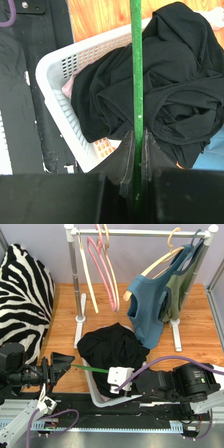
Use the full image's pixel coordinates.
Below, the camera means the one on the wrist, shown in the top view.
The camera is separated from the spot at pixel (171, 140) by 34.5 cm.
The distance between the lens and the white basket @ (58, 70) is 36.5 cm.
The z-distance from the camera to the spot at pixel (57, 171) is 42.1 cm.
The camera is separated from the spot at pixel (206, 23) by 37.8 cm.
